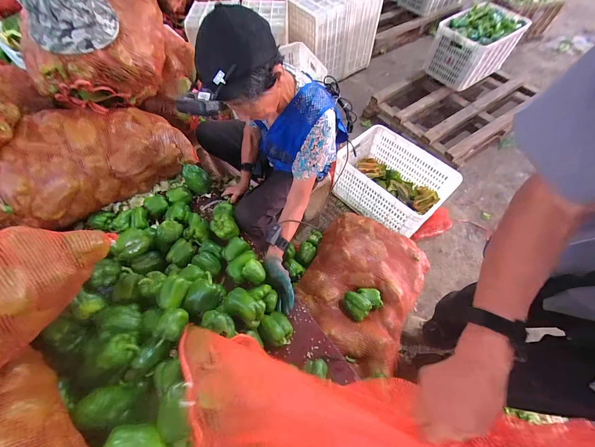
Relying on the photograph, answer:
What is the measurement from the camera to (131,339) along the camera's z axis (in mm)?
615

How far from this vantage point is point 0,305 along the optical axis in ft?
1.406

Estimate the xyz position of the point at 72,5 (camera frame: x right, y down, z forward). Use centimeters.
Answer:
(-67.9, -65.8, 76.7)

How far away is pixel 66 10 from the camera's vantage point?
2.484 feet

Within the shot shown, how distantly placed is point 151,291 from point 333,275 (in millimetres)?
659

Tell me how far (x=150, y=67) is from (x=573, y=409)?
1578mm

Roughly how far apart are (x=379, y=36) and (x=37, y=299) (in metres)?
2.327

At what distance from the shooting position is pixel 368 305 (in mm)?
947

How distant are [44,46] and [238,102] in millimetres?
759

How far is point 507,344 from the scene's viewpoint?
0.332 m

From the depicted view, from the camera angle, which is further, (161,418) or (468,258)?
(468,258)

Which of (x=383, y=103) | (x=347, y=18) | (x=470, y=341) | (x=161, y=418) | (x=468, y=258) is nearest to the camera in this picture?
(x=470, y=341)

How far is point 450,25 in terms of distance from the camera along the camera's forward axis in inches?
59.32

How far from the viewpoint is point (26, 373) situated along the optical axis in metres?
0.518

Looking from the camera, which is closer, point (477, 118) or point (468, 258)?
point (468, 258)

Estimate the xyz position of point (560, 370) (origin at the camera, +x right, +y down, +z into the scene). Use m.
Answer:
(0.539, 0.301, 0.520)

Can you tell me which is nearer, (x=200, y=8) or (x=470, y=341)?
(x=470, y=341)

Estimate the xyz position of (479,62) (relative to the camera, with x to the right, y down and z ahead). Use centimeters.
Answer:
(107.6, -94.9, 149.9)

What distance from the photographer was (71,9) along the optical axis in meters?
0.765

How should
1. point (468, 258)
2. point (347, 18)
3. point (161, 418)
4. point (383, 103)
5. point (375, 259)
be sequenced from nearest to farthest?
point (161, 418) → point (375, 259) → point (468, 258) → point (347, 18) → point (383, 103)

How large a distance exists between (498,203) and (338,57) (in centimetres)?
134.4

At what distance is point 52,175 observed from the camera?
828 mm

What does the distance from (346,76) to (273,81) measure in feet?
5.391
